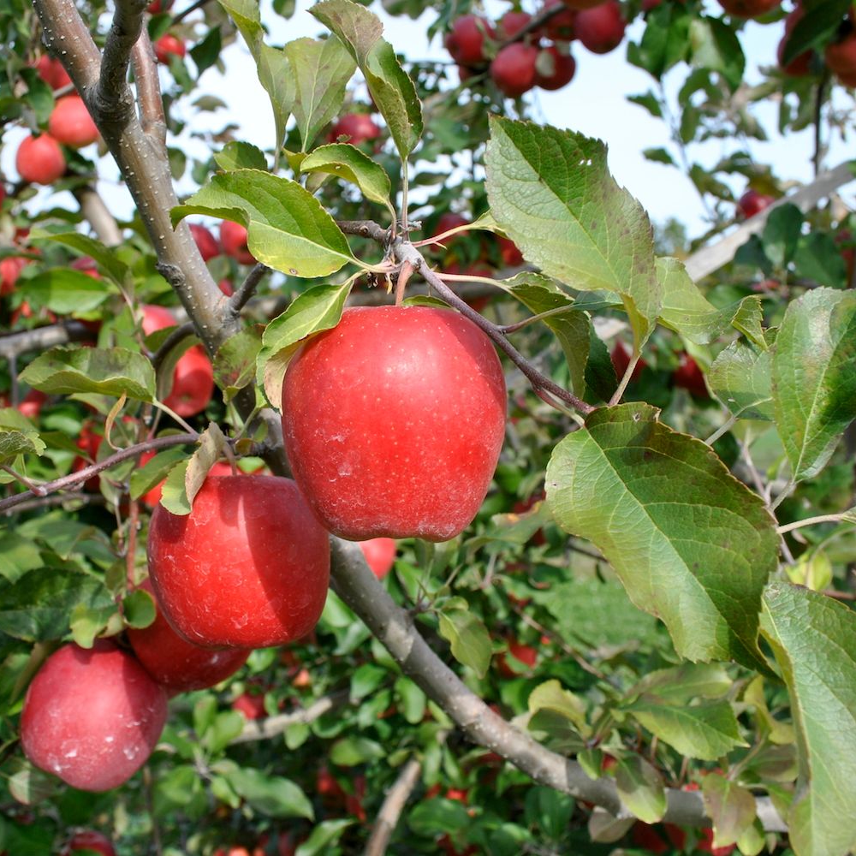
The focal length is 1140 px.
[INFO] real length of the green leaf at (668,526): 9 centimetres
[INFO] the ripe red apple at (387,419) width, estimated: 7 centimetres
